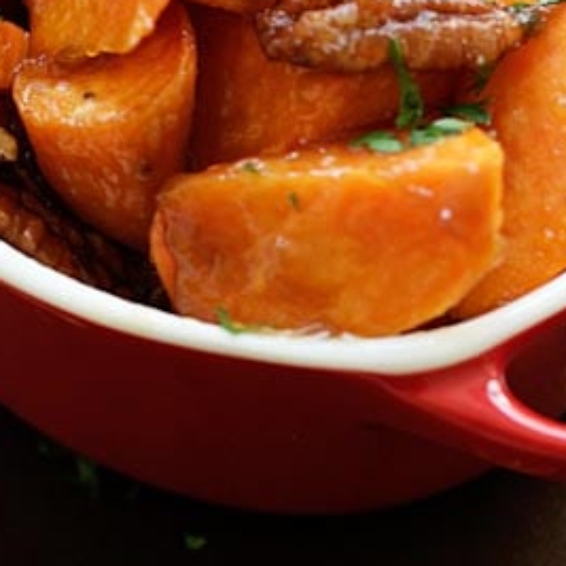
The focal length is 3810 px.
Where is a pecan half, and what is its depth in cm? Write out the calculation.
Location: (388, 18)
Endpoints: (255, 24), (543, 18)
Size in pixels = sqrt((543 - 255)**2 + (24 - 18)**2) = 288 px
True size ~ 3.0 cm
Distance from the camera = focal length * true size / size in pixels = 3810 * 3.0 / 288 = 39.7 cm
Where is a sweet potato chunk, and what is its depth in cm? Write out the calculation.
Location: (333, 236)
Endpoints: (155, 257), (499, 215)
Size in pixels = sqrt((499 - 155)**2 + (257 - 215)**2) = 347 px
True size ~ 3.5 cm
Distance from the camera = focal length * true size / size in pixels = 3810 * 3.5 / 347 = 38.4 cm
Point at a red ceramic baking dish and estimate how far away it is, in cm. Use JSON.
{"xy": [43, 312], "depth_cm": 39.7}
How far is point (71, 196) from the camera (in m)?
0.408
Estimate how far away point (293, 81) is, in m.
0.403
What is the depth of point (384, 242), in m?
0.386
